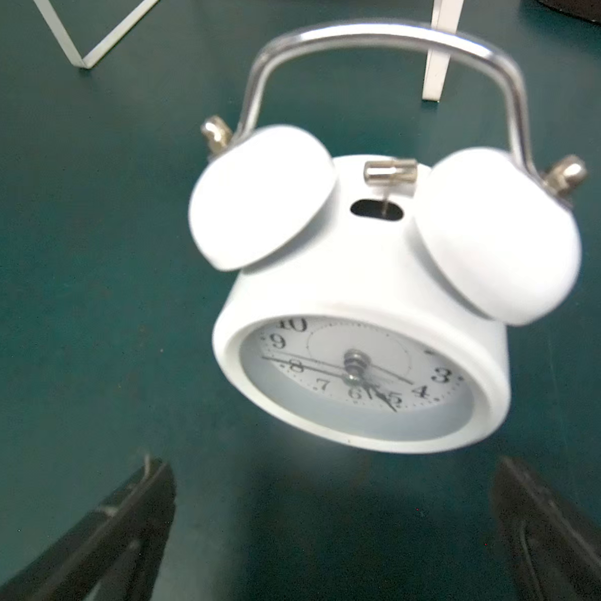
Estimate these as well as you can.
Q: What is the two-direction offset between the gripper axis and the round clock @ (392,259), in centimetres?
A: The in-plane displacement from the gripper axis to the round clock @ (392,259) amounts to 1.3 cm to the right and 6.0 cm up.
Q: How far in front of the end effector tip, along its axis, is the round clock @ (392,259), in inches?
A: Along the gripper's pointing direction, the round clock @ (392,259) lies ahead of the fingertips by 0.3 in.
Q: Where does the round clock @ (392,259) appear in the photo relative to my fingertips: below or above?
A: The round clock @ (392,259) appears above the fingertips in the photo.
